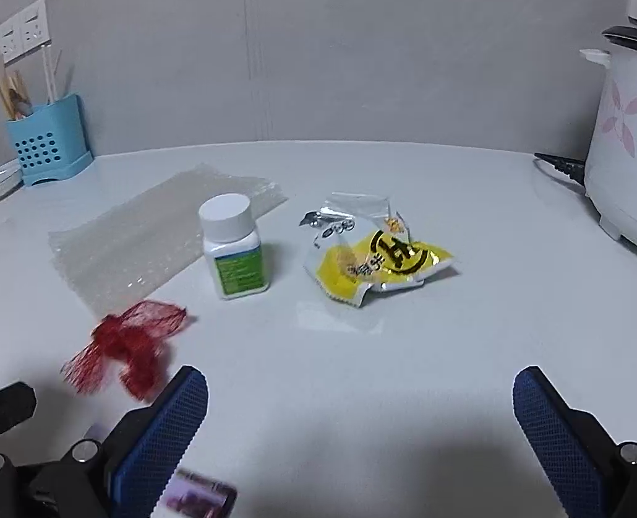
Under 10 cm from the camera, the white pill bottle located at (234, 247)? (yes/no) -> no
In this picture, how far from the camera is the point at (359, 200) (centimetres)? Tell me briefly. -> It's 38.4 cm away.
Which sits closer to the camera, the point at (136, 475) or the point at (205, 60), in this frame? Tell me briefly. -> It looks like the point at (136, 475) is nearer.
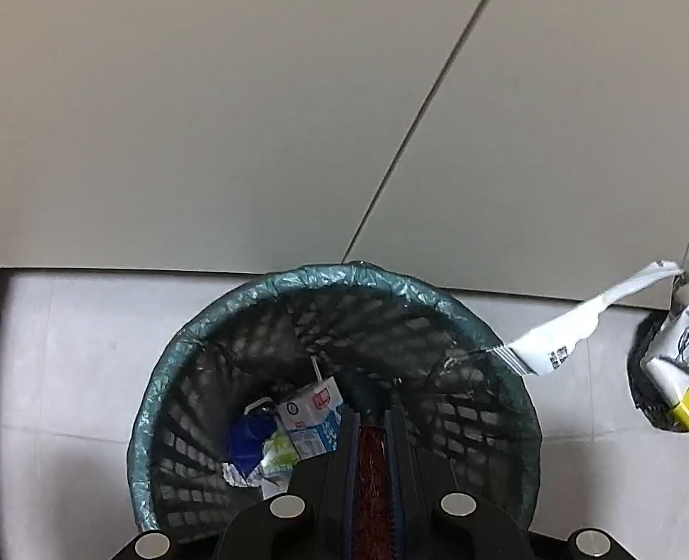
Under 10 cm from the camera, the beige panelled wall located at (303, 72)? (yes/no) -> no
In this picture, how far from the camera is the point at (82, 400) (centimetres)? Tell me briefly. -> It's 45.7 cm away.
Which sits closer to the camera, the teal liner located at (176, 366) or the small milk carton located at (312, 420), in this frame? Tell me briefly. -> It looks like the teal liner is nearer.
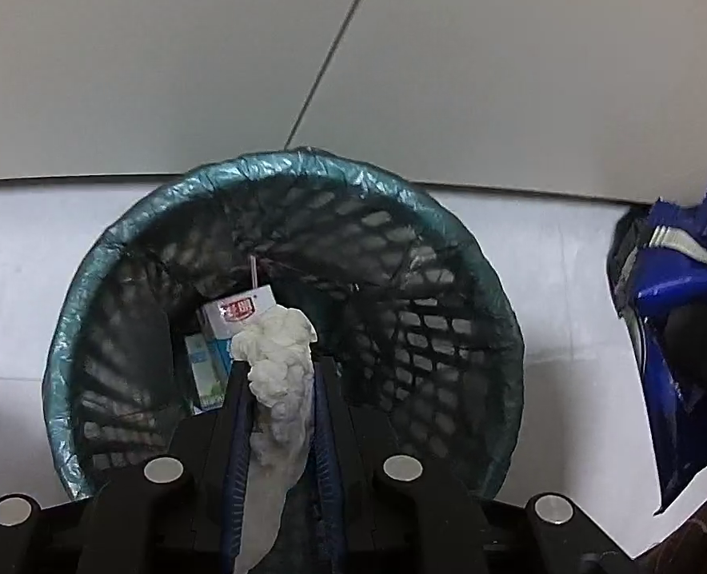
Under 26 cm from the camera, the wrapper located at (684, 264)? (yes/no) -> yes
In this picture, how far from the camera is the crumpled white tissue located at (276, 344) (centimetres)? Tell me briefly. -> It's 12.4 cm away.
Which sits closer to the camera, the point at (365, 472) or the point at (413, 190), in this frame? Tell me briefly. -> It looks like the point at (365, 472) is nearer.
